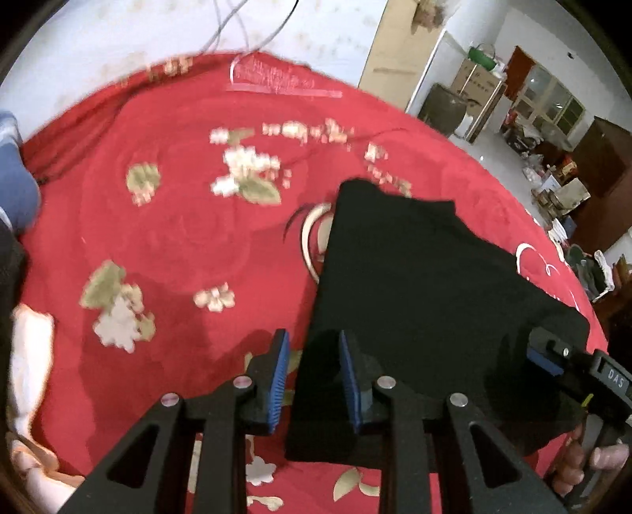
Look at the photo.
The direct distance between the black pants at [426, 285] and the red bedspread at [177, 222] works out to 18.8 cm.
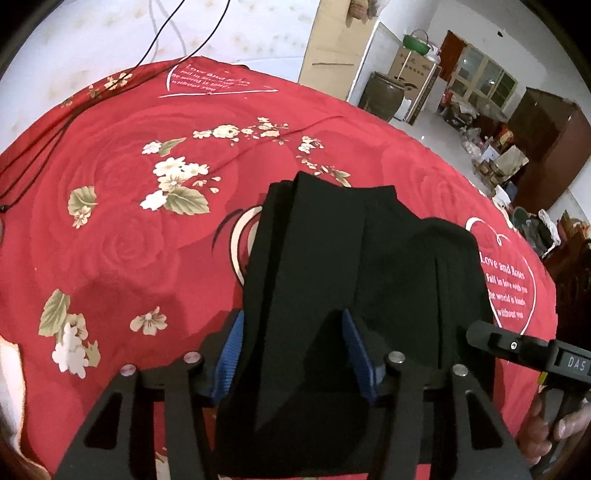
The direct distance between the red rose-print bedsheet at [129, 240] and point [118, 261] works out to 1.8 cm.
